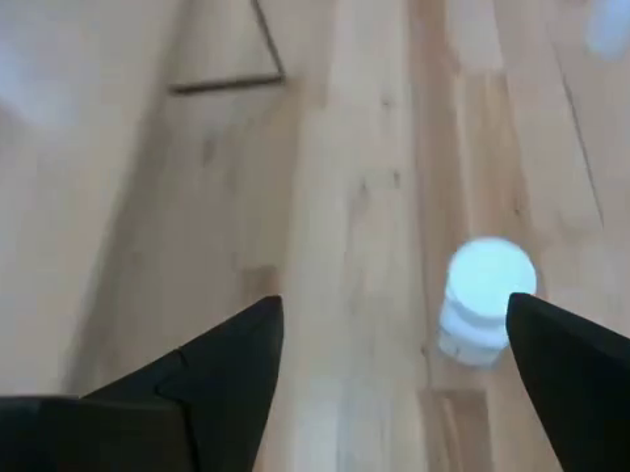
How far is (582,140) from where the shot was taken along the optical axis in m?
0.302

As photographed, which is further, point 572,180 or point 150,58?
point 572,180

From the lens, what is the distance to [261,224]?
33.2cm

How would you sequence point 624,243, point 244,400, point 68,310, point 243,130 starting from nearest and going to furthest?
point 244,400 < point 68,310 < point 624,243 < point 243,130

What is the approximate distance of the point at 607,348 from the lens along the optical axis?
0.069 metres

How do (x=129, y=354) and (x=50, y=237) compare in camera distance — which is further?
(x=129, y=354)

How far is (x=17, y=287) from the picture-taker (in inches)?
6.34

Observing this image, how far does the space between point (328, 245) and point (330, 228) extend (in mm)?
14

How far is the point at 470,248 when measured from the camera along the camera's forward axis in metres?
0.194

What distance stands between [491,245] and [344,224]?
13.8 centimetres

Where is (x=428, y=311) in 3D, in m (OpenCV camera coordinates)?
(0.074, 0.049, 0.270)

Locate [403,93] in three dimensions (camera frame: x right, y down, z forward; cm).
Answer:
(7.7, -12.3, 36.4)

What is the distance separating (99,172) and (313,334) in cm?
16.0

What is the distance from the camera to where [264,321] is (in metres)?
0.090

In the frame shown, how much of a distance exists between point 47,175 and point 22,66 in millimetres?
83

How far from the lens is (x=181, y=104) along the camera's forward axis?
42.0 cm

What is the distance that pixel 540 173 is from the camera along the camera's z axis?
29.8cm

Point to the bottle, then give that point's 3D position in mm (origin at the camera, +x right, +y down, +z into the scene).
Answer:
[486,312], at (76, 34, 180)
